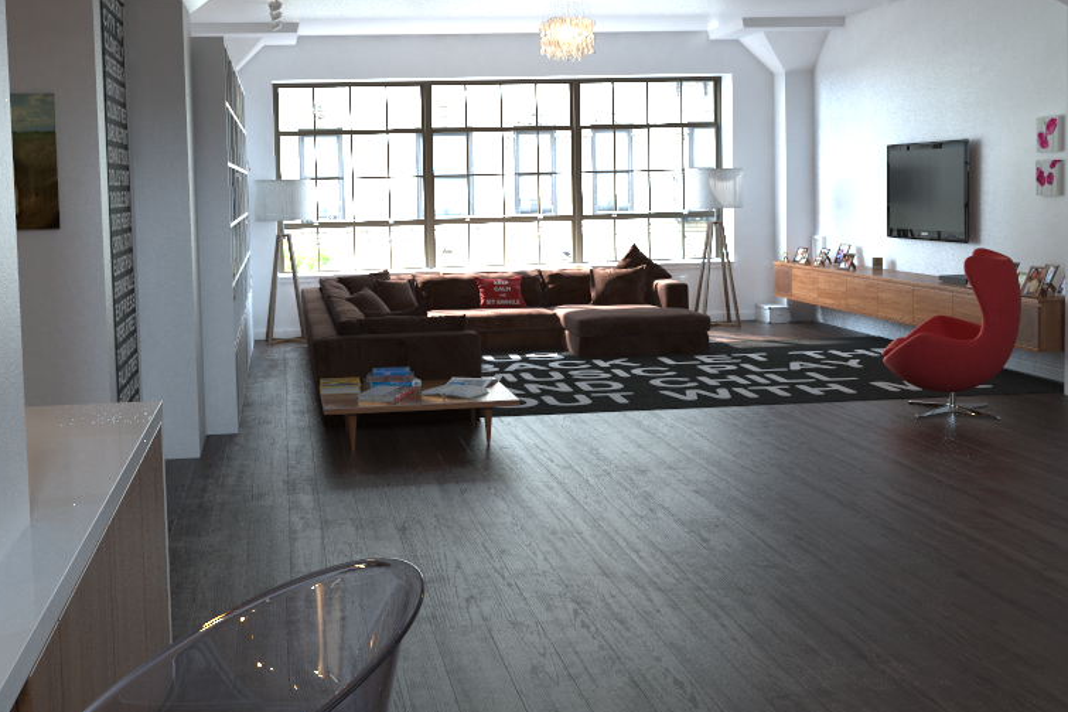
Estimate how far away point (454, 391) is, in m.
7.294
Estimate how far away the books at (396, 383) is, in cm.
768.2
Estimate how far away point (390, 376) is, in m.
7.665
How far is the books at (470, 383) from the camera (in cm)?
767.3
